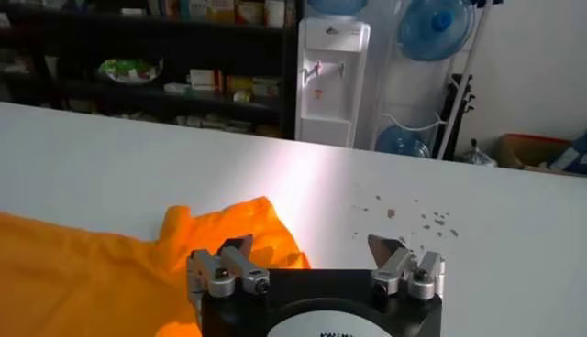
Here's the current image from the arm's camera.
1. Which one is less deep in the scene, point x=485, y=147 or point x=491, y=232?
Point x=491, y=232.
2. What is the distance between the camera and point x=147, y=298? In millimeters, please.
About 250mm.
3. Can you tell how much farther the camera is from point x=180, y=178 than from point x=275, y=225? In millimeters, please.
About 76mm.
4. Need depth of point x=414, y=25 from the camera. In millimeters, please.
About 1185mm.
